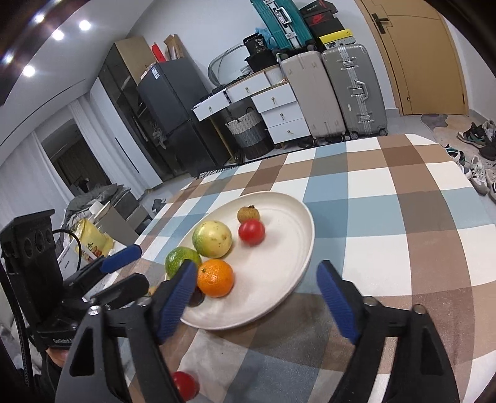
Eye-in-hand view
Operator: Which object, the green fruit seen at (178, 255) or the brown round fruit seen at (247, 213), has more distance to the camera?
Robot: The brown round fruit lies farther out.
Operator: How wide is the red tomato seen at (252, 230) from the gripper's point of view?
Robot: It measures about 3.2 cm.
